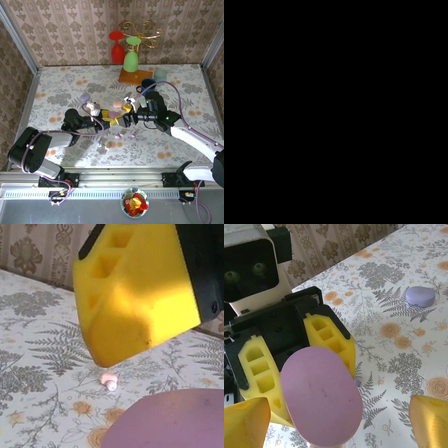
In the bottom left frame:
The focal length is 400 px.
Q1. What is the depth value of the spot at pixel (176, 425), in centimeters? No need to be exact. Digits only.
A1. 8

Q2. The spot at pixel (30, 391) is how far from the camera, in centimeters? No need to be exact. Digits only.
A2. 45

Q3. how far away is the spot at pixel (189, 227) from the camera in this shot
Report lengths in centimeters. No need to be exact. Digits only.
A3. 15

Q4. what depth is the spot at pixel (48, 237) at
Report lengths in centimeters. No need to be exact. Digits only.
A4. 79

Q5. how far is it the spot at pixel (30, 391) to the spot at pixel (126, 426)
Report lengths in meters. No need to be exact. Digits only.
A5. 0.39

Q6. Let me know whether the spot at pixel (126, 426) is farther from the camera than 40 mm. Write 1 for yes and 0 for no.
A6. 1

